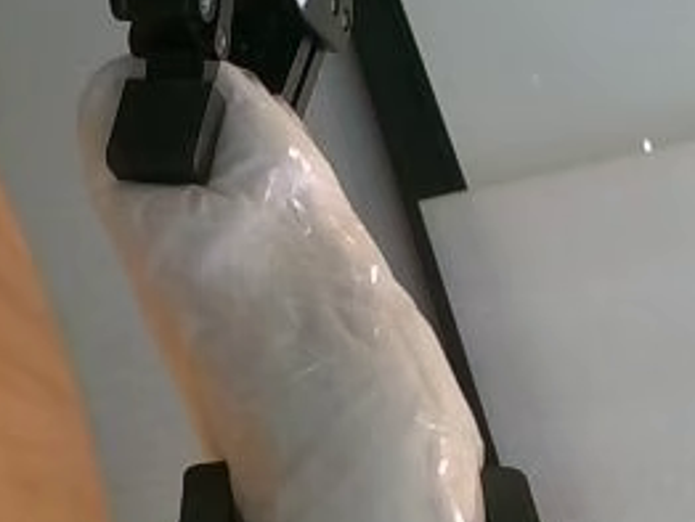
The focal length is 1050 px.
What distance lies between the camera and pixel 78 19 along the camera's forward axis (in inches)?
38.52

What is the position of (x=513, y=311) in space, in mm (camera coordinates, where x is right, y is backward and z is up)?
(116, -749, -35)

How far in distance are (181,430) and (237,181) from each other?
0.590 m

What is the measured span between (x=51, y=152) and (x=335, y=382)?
0.781m

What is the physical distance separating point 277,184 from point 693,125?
2.439ft

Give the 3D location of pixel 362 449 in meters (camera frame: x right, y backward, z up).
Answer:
(0.002, -0.156, -0.028)

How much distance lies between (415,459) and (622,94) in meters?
0.779

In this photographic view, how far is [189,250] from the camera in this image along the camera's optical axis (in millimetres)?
172

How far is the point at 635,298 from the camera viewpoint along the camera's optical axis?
75.0cm

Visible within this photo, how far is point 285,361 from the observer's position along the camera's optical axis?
16.4 centimetres

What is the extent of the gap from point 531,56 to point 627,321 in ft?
0.927

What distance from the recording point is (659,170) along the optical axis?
808mm

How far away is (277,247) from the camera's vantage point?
0.569 feet

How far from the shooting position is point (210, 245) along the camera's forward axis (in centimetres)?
17.2

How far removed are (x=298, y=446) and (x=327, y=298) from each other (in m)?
0.025

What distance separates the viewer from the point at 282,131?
0.188m

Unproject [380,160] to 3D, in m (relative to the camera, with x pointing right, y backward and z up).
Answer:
(0.026, -0.854, 0.082)

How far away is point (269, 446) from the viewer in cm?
15.9
